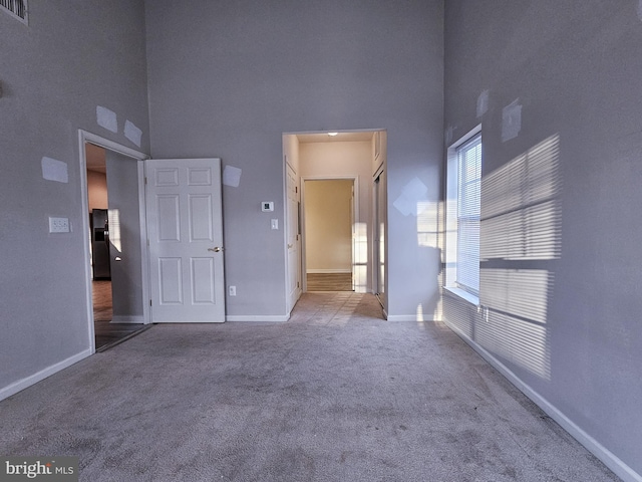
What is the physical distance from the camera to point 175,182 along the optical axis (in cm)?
369

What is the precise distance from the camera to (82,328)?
2764 mm

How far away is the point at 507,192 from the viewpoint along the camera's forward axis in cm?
231

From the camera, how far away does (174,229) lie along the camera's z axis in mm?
3717

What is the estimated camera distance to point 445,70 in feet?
11.5

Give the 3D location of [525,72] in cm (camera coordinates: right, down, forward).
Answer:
(136, -112, 205)

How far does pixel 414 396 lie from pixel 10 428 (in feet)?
7.99

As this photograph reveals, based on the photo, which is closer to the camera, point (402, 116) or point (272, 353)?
point (272, 353)

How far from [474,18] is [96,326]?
516 cm

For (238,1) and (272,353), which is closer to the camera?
(272,353)

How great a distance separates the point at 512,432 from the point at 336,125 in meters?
3.23

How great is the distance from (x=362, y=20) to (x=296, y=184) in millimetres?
2284

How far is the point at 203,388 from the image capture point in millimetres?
2223

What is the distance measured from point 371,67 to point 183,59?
2262 millimetres

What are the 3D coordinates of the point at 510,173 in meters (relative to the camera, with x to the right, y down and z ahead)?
(1.39, -0.50, 2.26)

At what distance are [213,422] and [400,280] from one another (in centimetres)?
252

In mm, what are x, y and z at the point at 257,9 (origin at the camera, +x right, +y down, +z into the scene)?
(-753, -2734, 3646)

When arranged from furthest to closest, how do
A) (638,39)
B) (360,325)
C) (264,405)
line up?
(360,325) → (264,405) → (638,39)

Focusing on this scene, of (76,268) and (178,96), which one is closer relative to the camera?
(76,268)

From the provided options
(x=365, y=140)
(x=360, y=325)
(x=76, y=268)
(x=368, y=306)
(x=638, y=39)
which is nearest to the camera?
(x=638, y=39)

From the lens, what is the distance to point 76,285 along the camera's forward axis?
2709 mm

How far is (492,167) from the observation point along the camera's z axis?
253cm

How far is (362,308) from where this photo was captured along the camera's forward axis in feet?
14.3
